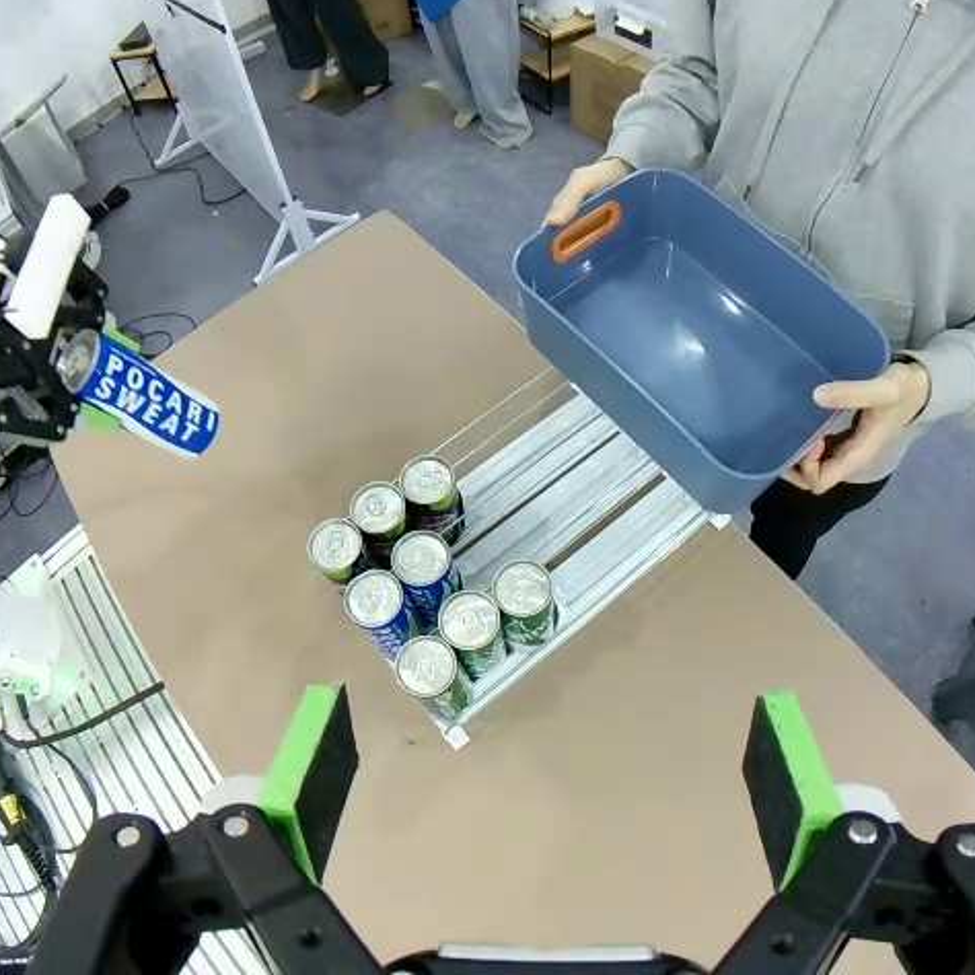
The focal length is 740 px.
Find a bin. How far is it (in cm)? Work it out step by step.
Location: (702, 338)
Endpoints: (578, 212), (815, 438)
Size in pixels = sqrt((815 - 578)^2 + (438 - 212)^2) = 327 px
True size: about 27.9 cm
Distance from the camera = focal length * true size / size in pixels = 740 * 27.9 / 327 = 63.1 cm
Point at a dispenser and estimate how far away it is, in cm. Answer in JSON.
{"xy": [589, 484], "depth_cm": 81.0}
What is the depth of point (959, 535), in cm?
173.2
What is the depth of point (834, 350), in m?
0.598
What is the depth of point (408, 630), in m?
0.651
